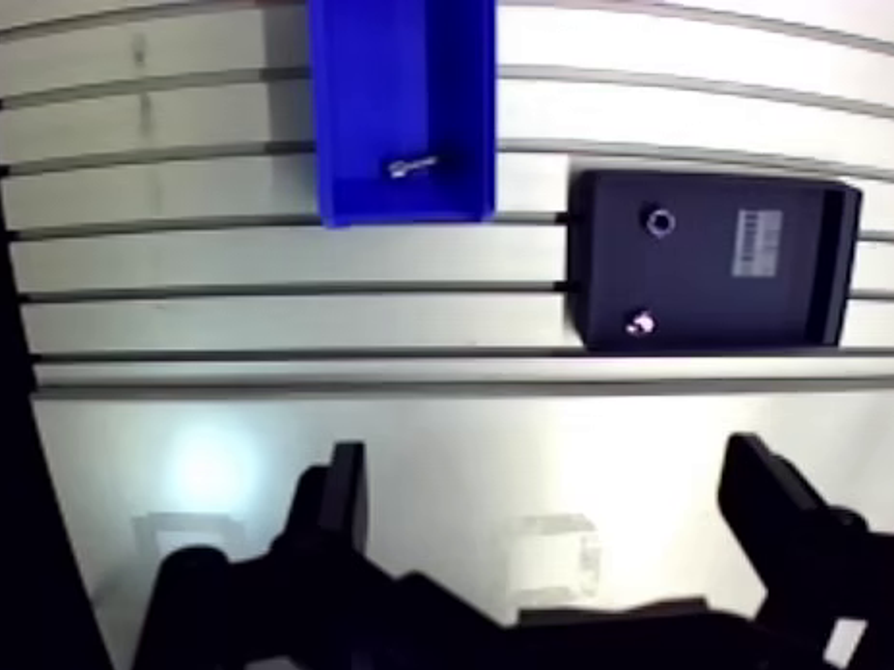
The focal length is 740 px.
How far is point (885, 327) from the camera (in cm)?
53.2
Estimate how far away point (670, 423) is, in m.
0.55
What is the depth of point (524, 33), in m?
0.44
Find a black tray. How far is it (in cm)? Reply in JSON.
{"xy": [798, 290], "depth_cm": 51.1}
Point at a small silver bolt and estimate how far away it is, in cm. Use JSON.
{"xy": [414, 167], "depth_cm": 46.7}
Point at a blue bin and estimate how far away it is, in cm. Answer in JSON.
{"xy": [392, 99], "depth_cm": 45.6}
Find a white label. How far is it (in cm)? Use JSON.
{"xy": [757, 242], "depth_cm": 49.5}
